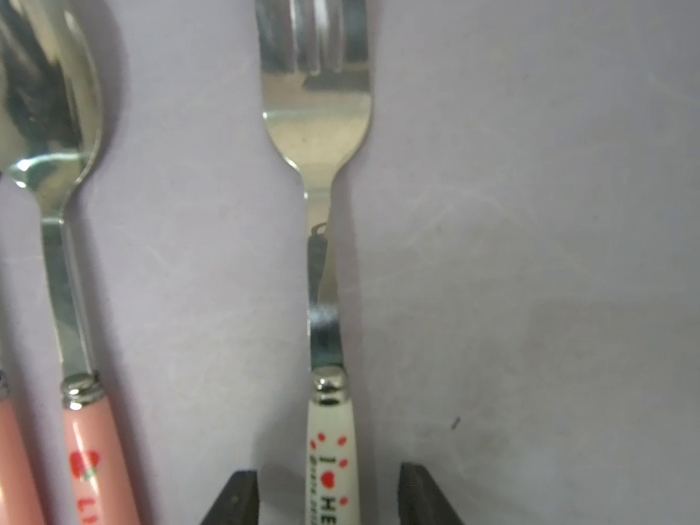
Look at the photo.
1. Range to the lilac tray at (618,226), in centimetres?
9 centimeters
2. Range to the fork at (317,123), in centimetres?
9 centimeters
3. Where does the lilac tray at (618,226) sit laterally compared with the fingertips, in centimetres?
right by 6 centimeters
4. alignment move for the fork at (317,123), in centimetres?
left by 0 centimeters, up by 8 centimeters
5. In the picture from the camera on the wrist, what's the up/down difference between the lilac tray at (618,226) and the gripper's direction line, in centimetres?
up by 6 centimeters
